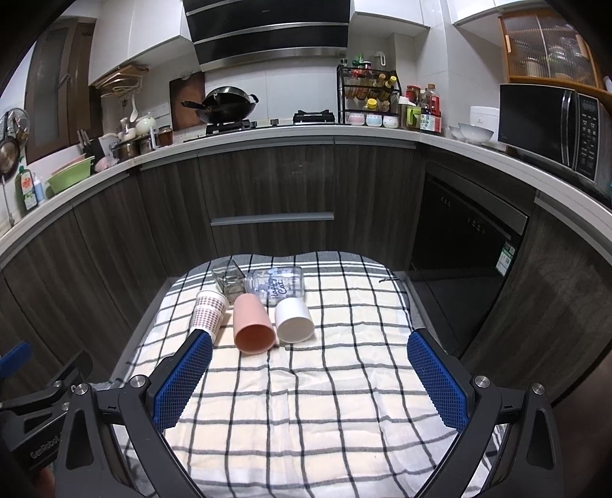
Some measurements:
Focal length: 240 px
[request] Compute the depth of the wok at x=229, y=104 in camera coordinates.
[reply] 88.5 cm
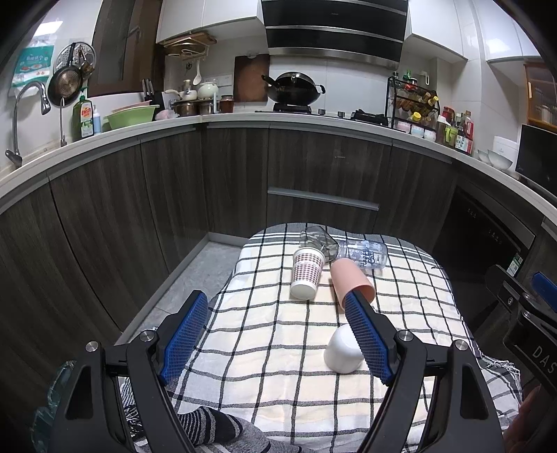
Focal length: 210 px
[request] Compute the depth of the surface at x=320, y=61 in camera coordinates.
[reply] 108.1 cm
